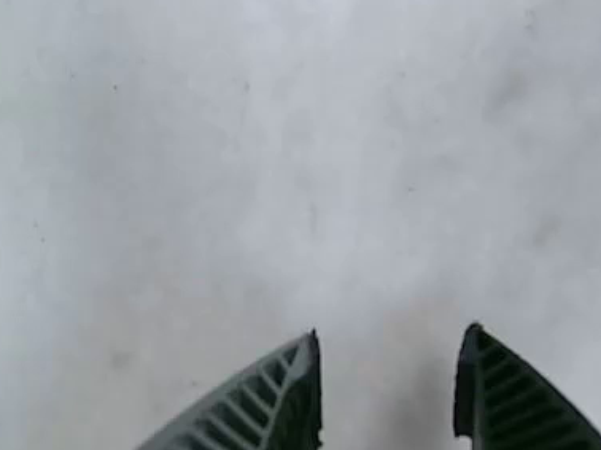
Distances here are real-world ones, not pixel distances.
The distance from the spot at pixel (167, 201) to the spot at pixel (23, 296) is four centimetres.
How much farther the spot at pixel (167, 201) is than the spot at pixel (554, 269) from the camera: three centimetres.
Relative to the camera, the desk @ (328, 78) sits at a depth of sixteen centimetres.
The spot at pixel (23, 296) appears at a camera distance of seventeen centimetres.
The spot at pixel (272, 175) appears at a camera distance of sixteen centimetres.
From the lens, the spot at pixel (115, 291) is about seventeen centimetres away.
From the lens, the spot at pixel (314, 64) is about sixteen centimetres away.
